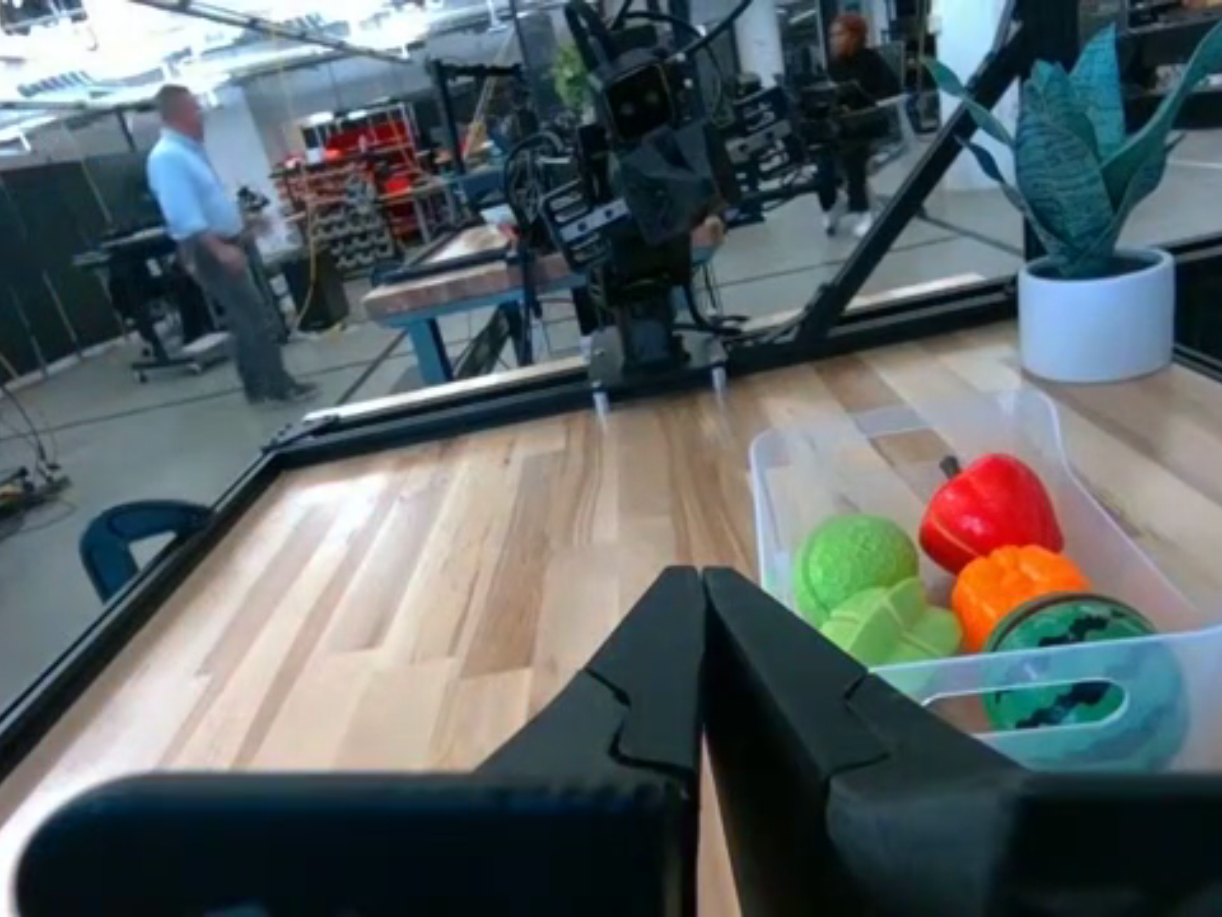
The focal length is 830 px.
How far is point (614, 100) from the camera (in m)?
0.576
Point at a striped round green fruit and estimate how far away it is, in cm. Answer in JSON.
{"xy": [854, 556], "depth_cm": 35.0}
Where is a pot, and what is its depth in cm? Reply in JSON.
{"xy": [1093, 322], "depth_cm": 55.5}
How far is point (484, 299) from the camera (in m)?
1.700
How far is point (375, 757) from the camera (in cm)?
37.4
